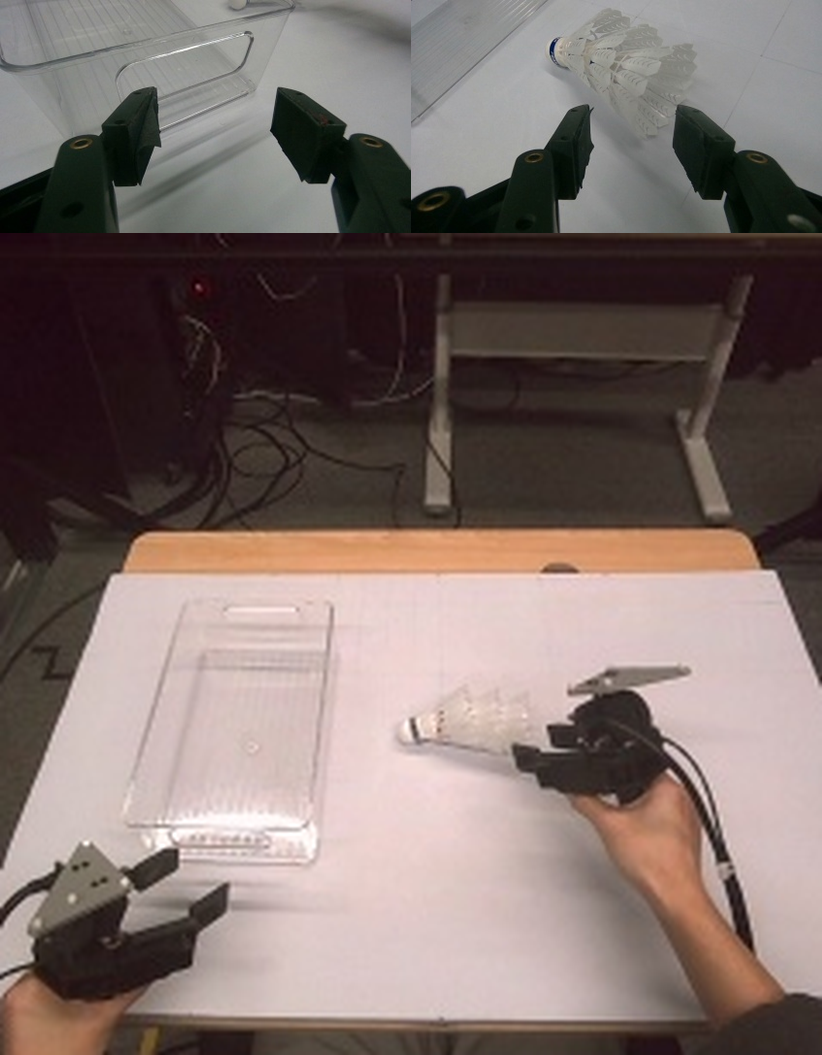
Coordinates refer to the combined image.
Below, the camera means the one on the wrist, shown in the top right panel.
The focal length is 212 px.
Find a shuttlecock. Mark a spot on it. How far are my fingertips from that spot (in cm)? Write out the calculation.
Where the fingertips would meet: pixel (633, 128), depth ≈ 11.2 cm
Shuttlecock: pixel (624, 63), depth ≈ 12.7 cm
Forward = object depth - fingertip depth = 12.7 - 11.2 = 1.5 cm
Right of the fingertips ≈ -0.4 cm
Down from the fingertips ≈ -3.8 cm
Total distance = sqrt(forward^2 + right^2 + down^2) = sqrt(1.5^2 + (-0.4)^2 + (-3.8)^2) = 4.1 cm
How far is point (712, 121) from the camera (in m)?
0.08
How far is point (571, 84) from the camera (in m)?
0.19
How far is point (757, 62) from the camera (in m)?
0.17
